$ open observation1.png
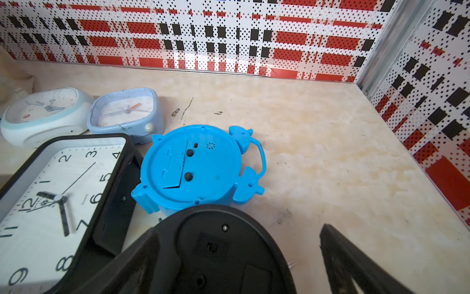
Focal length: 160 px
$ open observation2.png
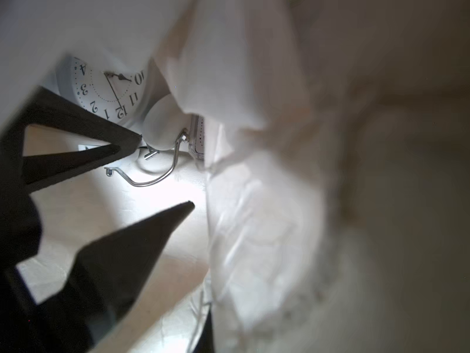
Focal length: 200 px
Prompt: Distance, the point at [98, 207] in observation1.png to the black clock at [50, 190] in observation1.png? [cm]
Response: Taking depth into account, the point at [98, 207] in observation1.png and the black clock at [50, 190] in observation1.png are 7.0 centimeters apart.

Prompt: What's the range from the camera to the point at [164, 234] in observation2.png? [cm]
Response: The estimated depth of the point at [164, 234] in observation2.png from the camera is 7.9 centimeters.

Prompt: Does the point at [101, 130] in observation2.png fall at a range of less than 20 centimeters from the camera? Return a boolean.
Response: True

